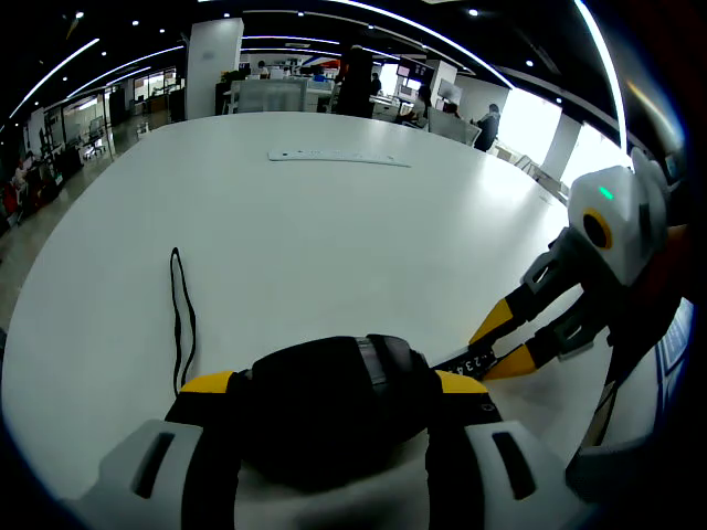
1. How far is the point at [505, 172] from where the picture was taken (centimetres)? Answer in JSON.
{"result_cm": 87.3}
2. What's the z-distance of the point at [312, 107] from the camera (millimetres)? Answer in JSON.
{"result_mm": 2427}
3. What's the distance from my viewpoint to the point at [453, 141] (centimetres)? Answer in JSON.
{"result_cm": 101.8}
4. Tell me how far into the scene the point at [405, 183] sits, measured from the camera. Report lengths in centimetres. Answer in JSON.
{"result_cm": 38.4}
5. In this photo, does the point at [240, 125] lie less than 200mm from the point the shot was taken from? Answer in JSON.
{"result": false}
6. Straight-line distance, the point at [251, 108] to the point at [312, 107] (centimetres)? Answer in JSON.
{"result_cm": 165.7}
